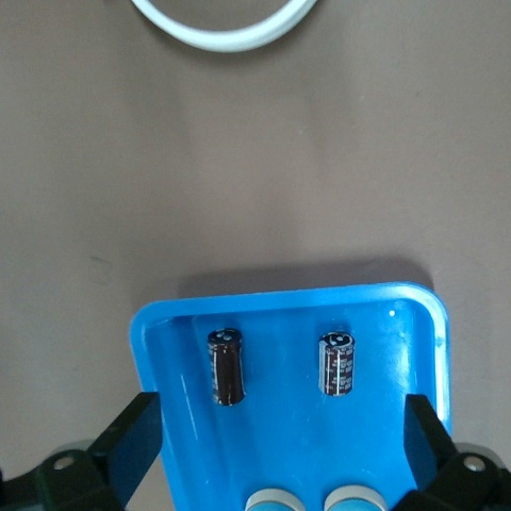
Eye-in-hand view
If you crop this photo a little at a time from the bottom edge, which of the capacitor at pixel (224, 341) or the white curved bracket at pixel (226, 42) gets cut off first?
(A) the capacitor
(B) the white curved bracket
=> (A) the capacitor
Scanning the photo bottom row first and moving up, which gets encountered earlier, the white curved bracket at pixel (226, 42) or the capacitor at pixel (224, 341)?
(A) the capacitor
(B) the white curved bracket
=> (A) the capacitor
